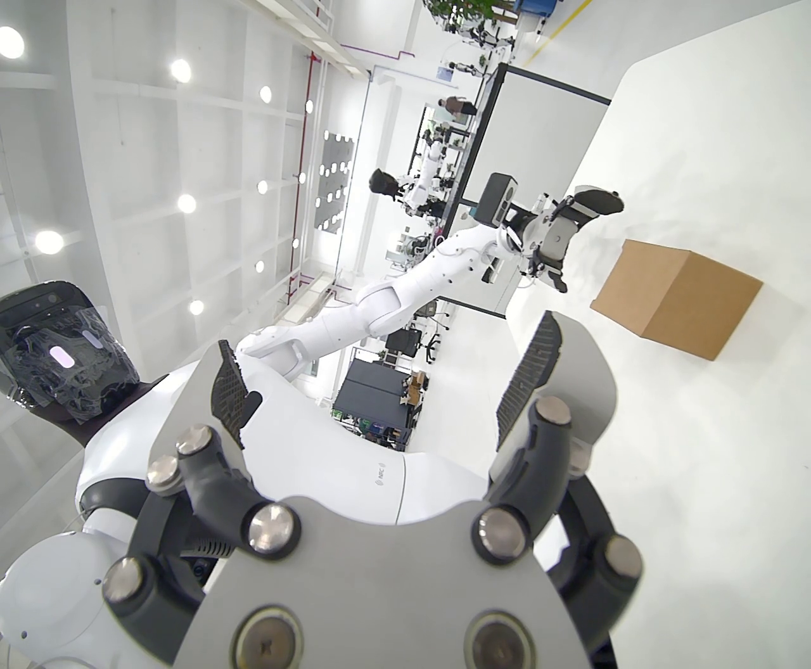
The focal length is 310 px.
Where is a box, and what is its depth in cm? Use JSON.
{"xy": [676, 298], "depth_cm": 23.6}
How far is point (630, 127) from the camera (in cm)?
48.8
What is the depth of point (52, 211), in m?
2.701
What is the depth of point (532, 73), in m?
0.781
